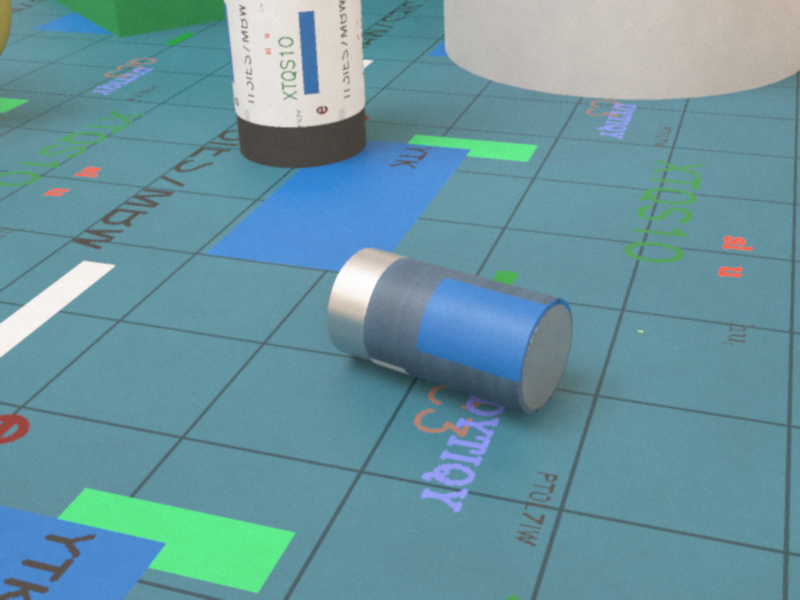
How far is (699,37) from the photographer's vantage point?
40.9 cm

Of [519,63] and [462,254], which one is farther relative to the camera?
[519,63]

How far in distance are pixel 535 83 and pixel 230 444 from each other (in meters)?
0.258

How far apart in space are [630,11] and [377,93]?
10.6 centimetres

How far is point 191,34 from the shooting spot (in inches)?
20.92

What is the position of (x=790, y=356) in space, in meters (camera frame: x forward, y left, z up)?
(0.249, -0.092, -0.013)

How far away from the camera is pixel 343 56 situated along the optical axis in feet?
1.160

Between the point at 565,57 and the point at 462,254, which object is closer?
the point at 462,254

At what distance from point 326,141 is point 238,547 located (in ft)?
0.639

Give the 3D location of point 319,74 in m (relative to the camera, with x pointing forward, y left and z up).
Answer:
(0.351, 0.027, 0.075)

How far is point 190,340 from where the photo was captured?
10.35 inches

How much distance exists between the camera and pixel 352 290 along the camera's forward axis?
0.780 ft

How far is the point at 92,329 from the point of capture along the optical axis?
26.9 centimetres

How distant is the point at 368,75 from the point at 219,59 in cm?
7.7

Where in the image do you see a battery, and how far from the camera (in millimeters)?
(451,328), 224 millimeters

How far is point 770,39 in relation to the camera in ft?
1.386

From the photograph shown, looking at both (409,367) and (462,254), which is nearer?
(409,367)

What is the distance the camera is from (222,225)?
0.324 meters
